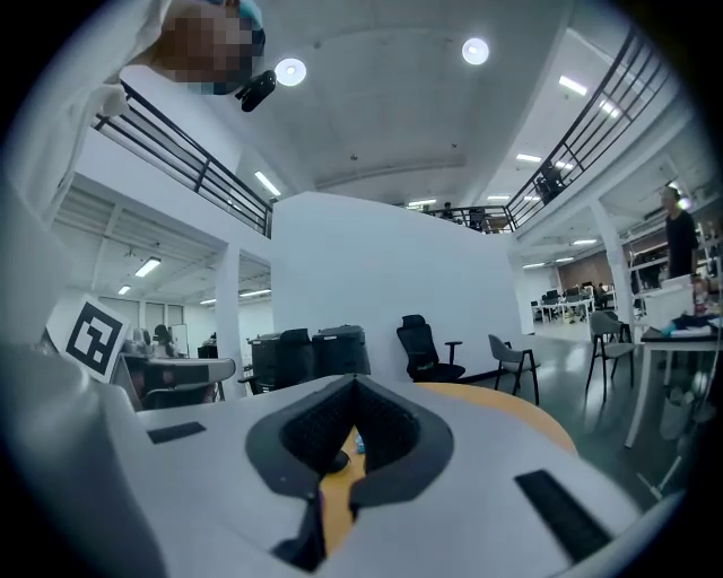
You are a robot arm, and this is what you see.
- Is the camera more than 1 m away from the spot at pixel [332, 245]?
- Yes
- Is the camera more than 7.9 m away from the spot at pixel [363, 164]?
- No
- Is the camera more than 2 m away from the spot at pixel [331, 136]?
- Yes
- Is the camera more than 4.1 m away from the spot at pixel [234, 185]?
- No
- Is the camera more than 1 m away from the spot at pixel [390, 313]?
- Yes
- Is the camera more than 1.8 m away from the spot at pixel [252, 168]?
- Yes
